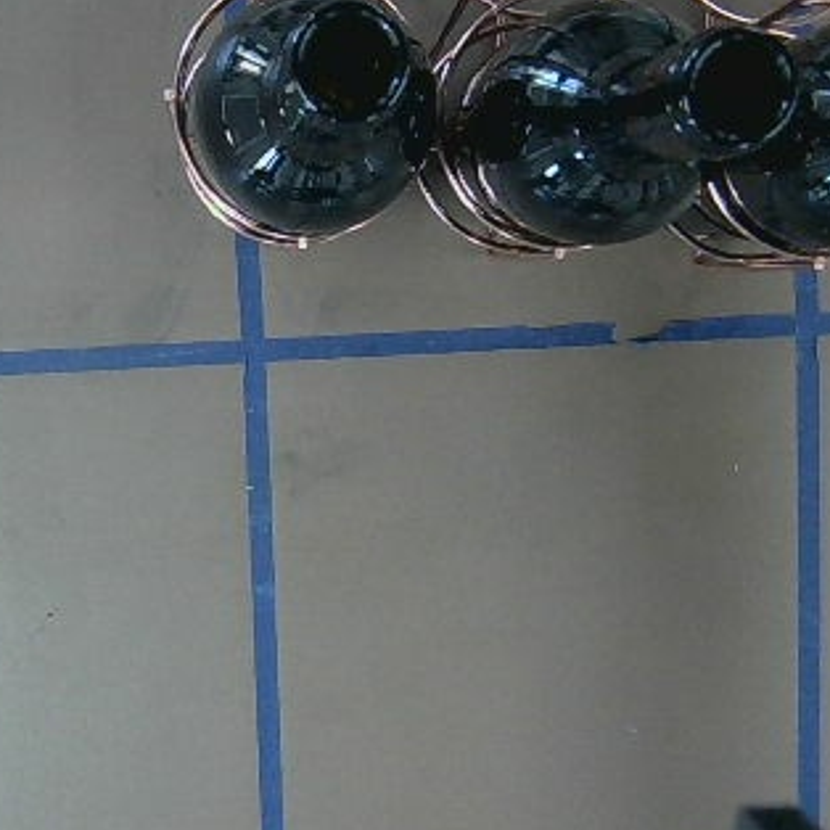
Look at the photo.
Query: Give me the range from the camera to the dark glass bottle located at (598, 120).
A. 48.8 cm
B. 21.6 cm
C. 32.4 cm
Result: C.
